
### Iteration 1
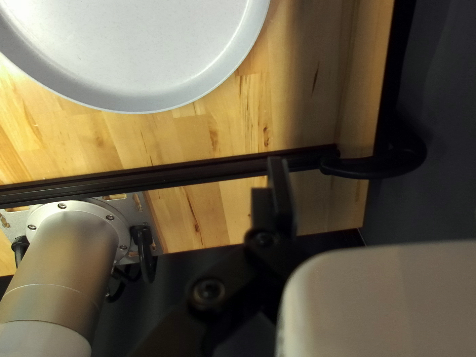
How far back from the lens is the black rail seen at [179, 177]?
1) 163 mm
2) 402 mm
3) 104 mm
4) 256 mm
2
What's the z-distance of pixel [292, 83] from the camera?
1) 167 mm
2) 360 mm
2
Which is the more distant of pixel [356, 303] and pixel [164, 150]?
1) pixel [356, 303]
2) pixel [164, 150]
2

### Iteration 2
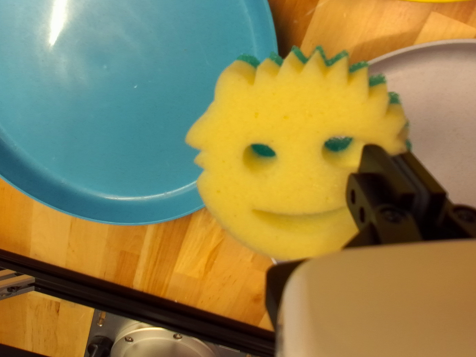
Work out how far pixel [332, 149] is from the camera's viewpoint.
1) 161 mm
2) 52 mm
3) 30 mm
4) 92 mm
1
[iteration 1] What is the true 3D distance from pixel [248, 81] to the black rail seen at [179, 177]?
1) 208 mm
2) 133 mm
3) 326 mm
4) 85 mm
2

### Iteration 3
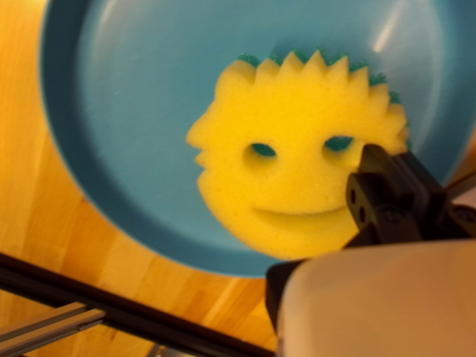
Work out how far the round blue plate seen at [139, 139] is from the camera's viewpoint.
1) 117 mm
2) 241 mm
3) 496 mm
2
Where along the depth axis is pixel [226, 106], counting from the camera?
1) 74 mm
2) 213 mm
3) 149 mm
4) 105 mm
3
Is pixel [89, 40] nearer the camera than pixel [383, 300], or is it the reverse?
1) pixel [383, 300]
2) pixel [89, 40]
1
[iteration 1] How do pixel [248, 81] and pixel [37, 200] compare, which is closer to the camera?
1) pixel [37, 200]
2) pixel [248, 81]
2
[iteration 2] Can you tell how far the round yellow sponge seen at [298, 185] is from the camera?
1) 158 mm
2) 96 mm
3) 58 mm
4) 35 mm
1
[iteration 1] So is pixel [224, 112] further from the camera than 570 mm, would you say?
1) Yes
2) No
2
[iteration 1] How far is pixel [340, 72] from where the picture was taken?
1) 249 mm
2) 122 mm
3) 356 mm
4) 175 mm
3
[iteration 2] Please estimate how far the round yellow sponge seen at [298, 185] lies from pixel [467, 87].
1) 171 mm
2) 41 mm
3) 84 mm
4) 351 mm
1
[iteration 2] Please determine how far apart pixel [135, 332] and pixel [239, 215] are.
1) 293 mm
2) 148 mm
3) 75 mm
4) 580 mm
1
